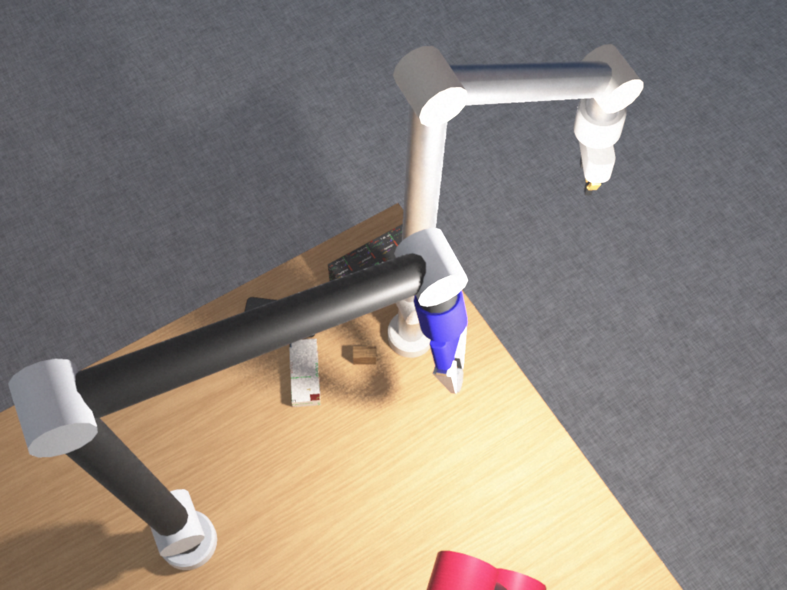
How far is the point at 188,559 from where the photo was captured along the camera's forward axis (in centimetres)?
163.1

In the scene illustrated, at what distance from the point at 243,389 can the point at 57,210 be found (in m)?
1.518

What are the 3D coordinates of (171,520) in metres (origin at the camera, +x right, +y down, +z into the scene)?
(-0.330, 0.336, 1.460)

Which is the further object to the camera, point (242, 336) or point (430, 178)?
point (430, 178)

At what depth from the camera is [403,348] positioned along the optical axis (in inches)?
71.24

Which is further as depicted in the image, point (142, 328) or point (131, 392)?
point (142, 328)

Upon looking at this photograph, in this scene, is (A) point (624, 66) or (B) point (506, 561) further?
(B) point (506, 561)

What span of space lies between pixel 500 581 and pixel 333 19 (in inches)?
95.34

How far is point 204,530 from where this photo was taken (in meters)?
1.653

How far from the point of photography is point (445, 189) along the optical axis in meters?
3.093

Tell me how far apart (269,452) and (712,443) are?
4.868ft

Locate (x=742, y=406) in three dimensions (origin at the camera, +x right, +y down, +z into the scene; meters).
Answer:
(0.988, 0.317, 2.777)

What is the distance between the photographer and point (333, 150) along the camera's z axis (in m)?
3.155

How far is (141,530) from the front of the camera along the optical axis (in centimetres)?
168.7

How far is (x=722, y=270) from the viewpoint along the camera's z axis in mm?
2975

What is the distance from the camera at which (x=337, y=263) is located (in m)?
1.844

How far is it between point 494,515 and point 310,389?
1.301 ft
